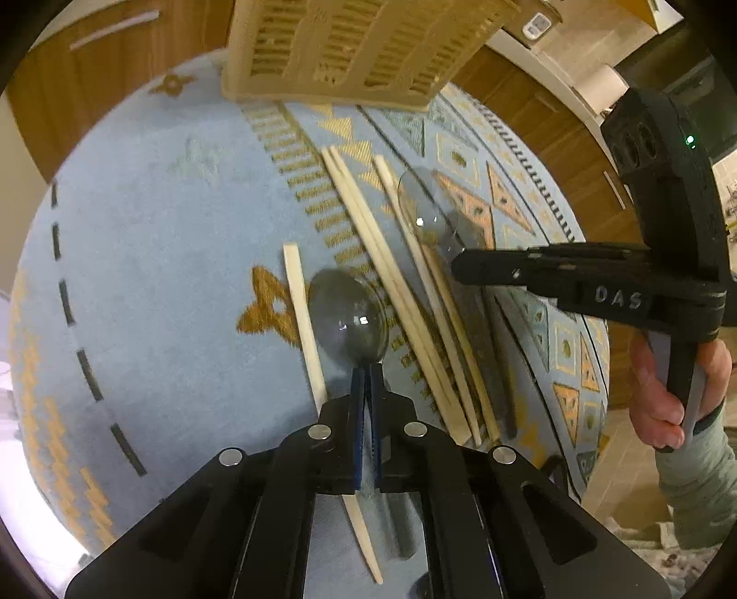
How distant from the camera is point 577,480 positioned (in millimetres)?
198

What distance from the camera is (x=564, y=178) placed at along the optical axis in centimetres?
79.9

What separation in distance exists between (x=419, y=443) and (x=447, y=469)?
0.50 inches

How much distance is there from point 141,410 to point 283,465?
0.086 m

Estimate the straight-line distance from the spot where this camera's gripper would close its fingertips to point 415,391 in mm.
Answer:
34

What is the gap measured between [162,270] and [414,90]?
23.4 cm

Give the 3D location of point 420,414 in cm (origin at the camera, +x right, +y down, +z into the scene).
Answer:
(2.9, 6.0, 14.7)

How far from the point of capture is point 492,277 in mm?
140

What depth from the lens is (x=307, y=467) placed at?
0.064 m

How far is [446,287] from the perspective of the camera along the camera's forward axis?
175mm

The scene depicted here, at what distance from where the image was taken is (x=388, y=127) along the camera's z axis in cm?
19.6

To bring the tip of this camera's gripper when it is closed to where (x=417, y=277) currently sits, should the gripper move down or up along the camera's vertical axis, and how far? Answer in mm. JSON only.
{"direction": "up", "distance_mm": 52}

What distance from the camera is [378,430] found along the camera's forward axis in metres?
0.083

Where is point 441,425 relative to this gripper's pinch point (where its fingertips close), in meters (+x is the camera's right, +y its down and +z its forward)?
(0.042, 0.034, 0.020)

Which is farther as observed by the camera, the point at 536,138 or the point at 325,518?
the point at 536,138

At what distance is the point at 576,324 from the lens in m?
0.246

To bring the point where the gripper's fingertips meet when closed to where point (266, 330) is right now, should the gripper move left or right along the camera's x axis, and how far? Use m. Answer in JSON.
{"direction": "left", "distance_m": 0.048}

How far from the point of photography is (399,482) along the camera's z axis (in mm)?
68

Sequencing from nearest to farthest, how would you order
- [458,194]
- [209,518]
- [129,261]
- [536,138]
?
[209,518] < [129,261] < [458,194] < [536,138]

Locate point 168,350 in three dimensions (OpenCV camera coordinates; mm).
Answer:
(-91, 20, 104)

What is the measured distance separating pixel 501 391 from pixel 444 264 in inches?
3.82

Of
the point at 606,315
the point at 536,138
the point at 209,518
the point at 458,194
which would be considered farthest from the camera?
the point at 536,138

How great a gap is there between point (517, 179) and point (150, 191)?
337mm

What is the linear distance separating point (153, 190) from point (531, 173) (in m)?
0.385

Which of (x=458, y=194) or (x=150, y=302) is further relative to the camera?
(x=458, y=194)

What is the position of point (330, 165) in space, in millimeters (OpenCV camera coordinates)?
(-24, -89, 161)

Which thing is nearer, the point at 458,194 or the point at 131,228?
the point at 131,228
